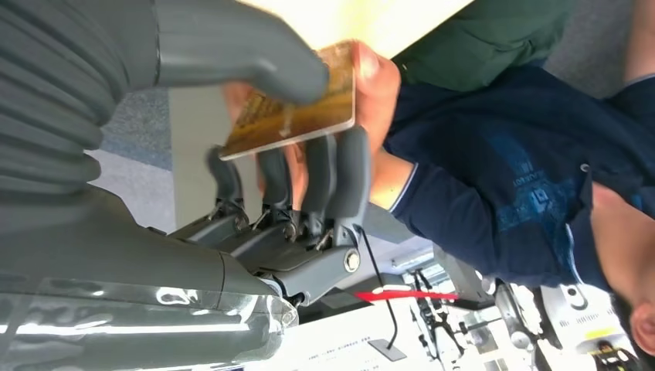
**Question:** Give the depth of pixel (448, 199) relative to the camera. (Unit: metres)
**Answer:** Maybe 0.424 metres.

